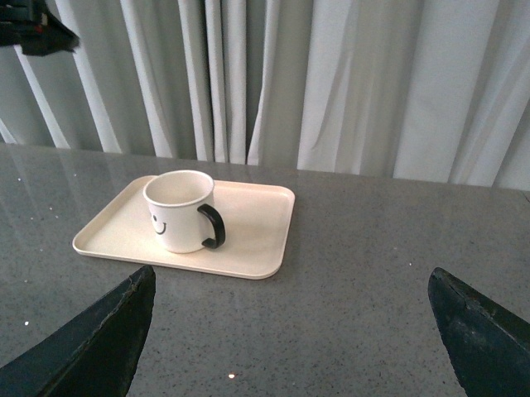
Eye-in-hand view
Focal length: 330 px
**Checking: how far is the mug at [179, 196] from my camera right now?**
about 50 cm

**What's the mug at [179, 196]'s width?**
about 9 cm

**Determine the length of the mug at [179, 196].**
about 12 cm

